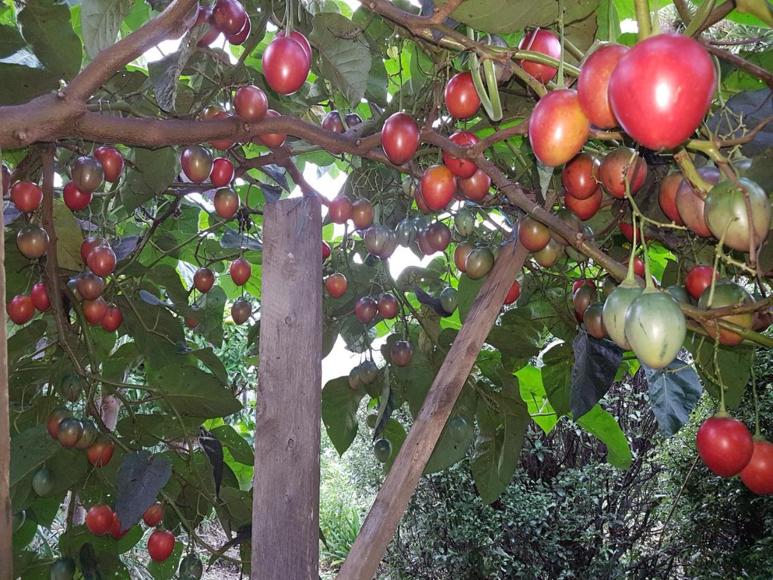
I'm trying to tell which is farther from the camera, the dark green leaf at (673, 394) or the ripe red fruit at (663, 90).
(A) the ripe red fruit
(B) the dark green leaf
(B) the dark green leaf
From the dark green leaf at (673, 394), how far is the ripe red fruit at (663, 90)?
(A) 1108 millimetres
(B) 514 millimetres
(B) 514 millimetres
